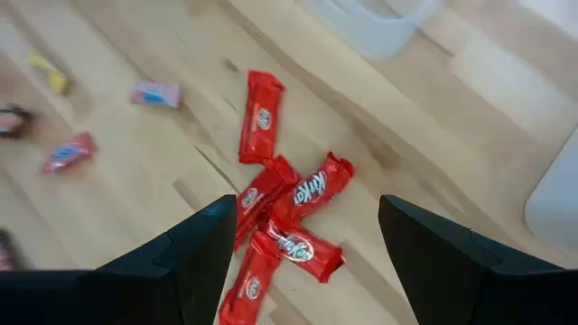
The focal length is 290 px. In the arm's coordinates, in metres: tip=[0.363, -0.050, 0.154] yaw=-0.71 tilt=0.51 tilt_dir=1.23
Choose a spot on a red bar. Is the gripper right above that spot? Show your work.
Red bar: pixel (309, 189)
Going straight down, the gripper lands at: (335, 203)
Offset right in the image ~ -0.021 m
Offset up in the image ~ 0.012 m
Image right, in the arm's axes = (cos(yaw), sin(yaw)) = (cos(-0.71), sin(-0.71)) = (0.758, -0.652)
Image up, in the arm's axes = (-sin(yaw), cos(yaw)) = (0.652, 0.758)
Move = offset right * image right + offset up * image up = -0.021 * (0.758, -0.652) + 0.012 * (0.652, 0.758) = (-0.008, 0.023) m
Goal = tip + move = (0.363, -0.050) + (-0.008, 0.023) = (0.355, -0.027) m
Distance to move = sqrt((-0.008)**2 + 0.023**2) = 0.024 m
Lined up (within 0.02 m)? 0.024 >= 0.02, so no
